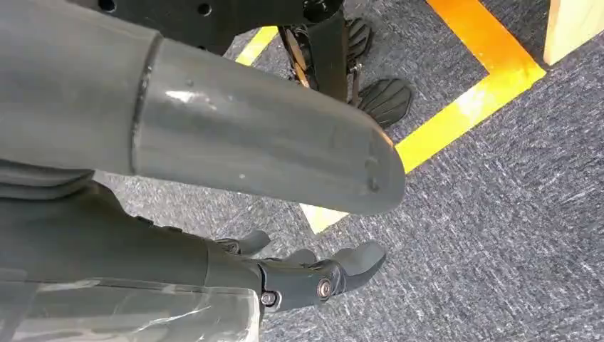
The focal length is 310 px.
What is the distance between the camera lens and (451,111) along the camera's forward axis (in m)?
0.602

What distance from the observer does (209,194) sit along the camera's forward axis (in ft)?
3.230

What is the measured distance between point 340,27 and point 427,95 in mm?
331

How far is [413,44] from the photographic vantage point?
65.8cm

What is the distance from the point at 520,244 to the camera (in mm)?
518

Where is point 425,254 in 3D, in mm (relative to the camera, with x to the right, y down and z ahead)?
(242, 160, 603)

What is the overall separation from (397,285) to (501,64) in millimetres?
468

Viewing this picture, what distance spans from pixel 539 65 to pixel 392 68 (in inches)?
10.42

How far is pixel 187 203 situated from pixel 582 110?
1026 millimetres

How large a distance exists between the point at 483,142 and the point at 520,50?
0.567 ft

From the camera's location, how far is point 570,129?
1.630ft

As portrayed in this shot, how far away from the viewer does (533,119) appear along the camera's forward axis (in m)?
0.526

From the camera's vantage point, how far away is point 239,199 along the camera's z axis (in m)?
0.909

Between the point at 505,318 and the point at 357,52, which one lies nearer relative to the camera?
the point at 505,318

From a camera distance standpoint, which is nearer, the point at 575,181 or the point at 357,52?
the point at 575,181

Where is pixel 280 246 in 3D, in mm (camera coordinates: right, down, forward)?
(-58, 191, 809)

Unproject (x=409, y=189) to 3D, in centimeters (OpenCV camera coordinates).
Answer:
(22.1, 3.3, 63.4)

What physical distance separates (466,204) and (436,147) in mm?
123

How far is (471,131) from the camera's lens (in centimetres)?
57.8

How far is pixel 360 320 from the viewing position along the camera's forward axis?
66.6 centimetres
